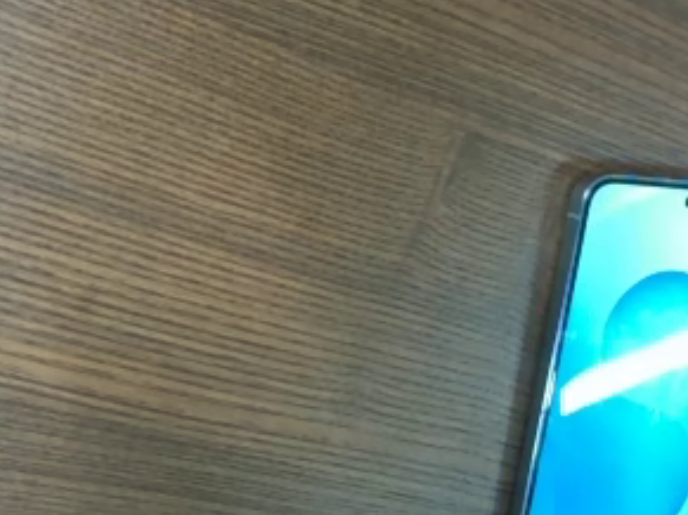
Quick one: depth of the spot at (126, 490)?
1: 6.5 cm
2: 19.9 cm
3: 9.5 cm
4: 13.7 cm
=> 2
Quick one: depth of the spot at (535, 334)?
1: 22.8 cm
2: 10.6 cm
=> 1
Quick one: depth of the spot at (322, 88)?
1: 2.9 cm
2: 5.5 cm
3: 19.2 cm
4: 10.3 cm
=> 3
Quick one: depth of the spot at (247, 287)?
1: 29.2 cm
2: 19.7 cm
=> 2
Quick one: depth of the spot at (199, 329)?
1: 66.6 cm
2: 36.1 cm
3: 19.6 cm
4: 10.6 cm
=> 3
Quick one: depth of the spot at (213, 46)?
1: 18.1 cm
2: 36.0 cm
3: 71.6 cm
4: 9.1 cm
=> 1
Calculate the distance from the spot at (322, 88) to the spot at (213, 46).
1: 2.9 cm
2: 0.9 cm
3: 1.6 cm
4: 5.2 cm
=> 1
